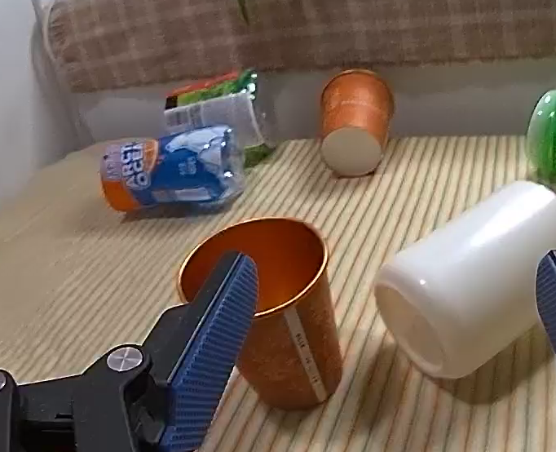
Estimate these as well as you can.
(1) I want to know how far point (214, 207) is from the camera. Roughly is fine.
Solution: about 17 inches
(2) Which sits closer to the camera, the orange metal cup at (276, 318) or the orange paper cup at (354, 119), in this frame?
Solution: the orange metal cup
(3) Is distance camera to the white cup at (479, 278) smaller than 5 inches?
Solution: nope
